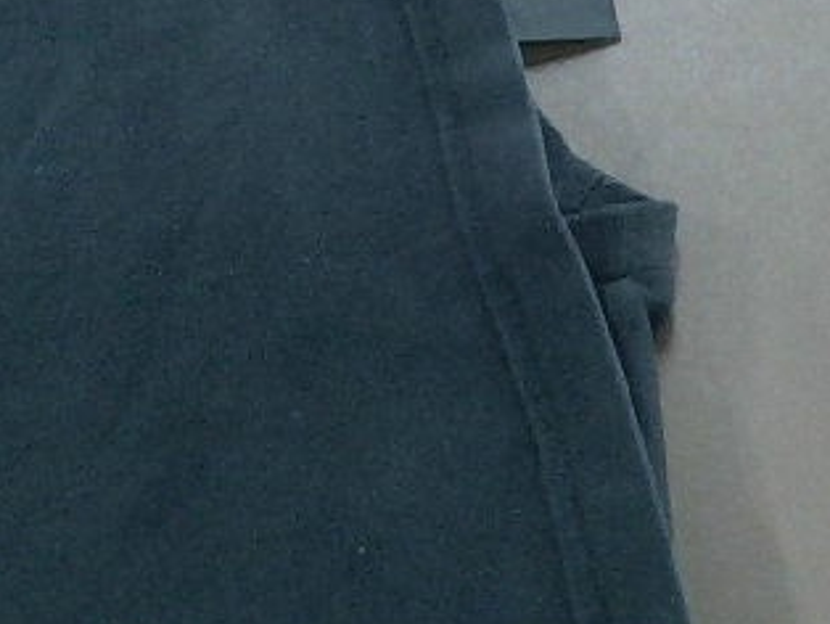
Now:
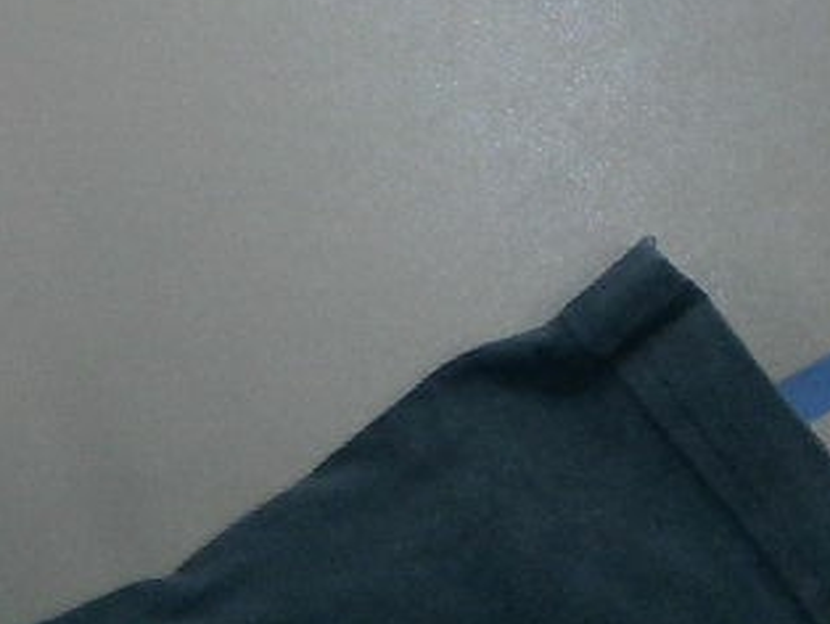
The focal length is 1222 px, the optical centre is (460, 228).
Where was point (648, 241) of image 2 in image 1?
out of view
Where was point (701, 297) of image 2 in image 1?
out of view
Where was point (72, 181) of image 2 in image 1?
out of view
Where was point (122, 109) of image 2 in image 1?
out of view
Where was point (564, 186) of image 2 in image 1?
out of view
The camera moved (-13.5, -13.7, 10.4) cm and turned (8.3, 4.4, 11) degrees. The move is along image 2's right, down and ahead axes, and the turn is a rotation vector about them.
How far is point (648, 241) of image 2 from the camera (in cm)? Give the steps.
In image 1: out of view, so can't triangulate
Estimated depth ≈ 25.9 cm
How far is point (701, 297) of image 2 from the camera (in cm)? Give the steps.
In image 1: out of view, so can't triangulate
Estimated depth ≈ 24.9 cm
